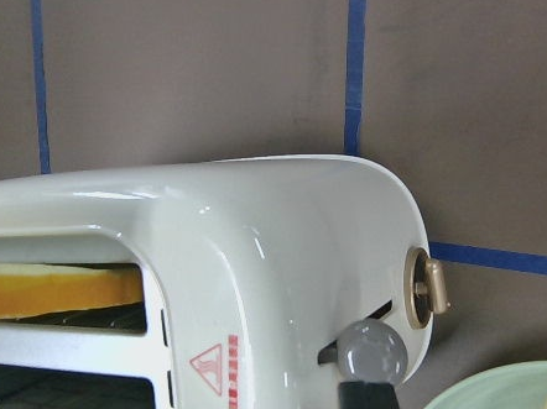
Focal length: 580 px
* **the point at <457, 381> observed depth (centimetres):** 31.9
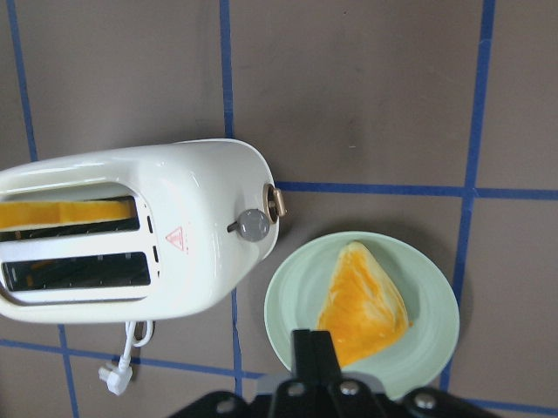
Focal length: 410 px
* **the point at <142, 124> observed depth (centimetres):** 43.9
